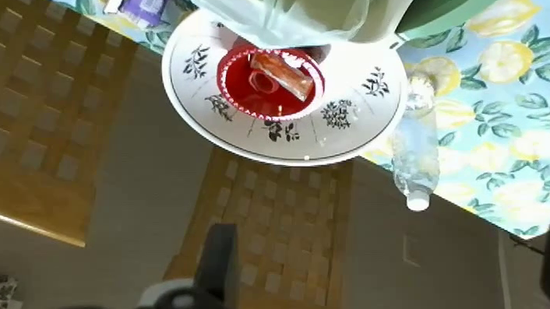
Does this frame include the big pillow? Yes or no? No
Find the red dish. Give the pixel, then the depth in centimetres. (256, 94), 84.5 cm
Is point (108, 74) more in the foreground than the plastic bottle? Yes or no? No
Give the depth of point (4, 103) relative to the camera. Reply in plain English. I'd say 90.7 cm.
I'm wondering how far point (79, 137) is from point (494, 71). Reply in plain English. approx 65.7 cm
